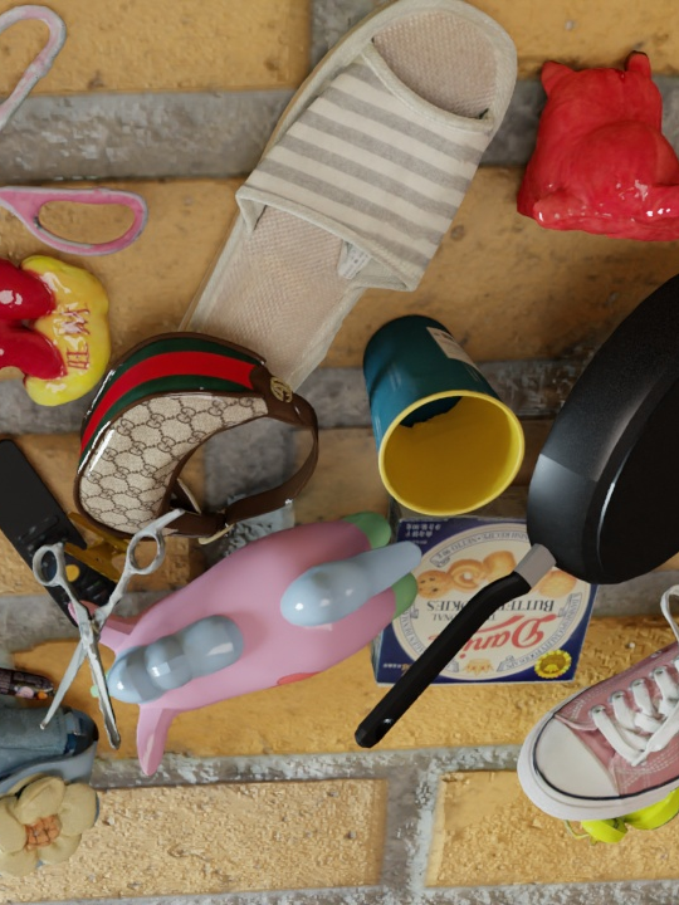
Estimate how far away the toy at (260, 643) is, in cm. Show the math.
Endpoints: (114, 699), (391, 534)
True size ~ 20.2 cm
Size in the image = sqrt((391 - 114)**2 + (699 - 534)**2) = 322 px
Focal length ~ 1150 px
Depth = focal length * true size / size in the image = 1150 * 20.2 / 322 = 72.1 cm
